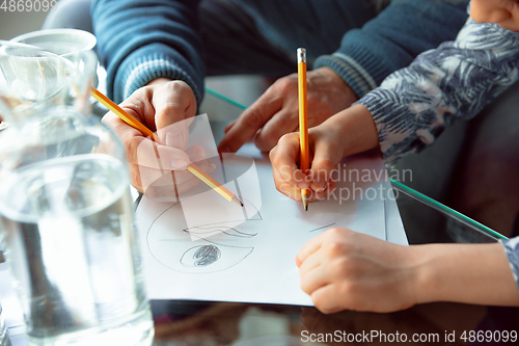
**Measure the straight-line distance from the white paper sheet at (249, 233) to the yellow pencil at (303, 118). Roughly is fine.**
0.13 m

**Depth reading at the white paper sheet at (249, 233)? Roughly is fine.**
0.57 m

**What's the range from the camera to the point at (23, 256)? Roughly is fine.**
0.43 m

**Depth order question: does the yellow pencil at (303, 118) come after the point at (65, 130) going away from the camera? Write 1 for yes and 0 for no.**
1

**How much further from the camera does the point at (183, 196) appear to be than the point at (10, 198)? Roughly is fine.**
0.19 m

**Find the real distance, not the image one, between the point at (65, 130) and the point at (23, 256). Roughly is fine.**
0.09 m

